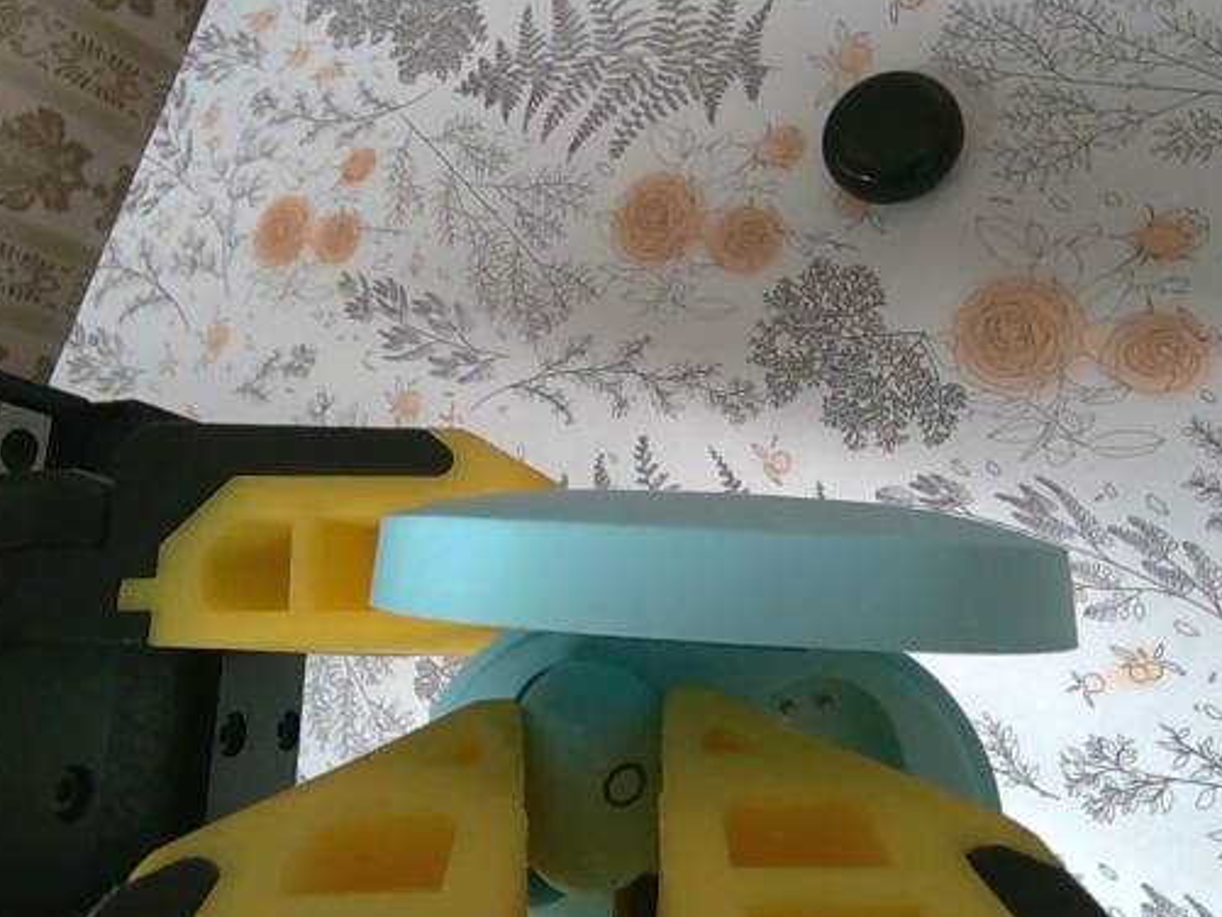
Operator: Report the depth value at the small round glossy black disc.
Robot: 0.337 meters
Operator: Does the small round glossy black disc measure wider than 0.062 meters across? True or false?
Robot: false
